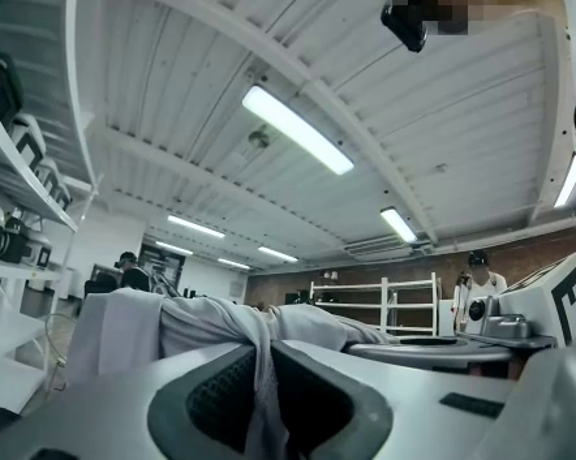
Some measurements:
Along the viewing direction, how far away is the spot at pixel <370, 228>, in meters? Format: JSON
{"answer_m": 3.843}
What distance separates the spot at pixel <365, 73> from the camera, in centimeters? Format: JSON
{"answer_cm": 135.4}
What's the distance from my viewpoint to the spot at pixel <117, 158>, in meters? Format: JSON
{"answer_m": 2.328}
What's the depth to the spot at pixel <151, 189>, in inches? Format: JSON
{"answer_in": 124.2}
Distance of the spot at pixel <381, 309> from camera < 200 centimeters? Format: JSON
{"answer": false}
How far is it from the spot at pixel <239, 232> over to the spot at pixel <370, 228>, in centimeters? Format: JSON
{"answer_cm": 288.5}
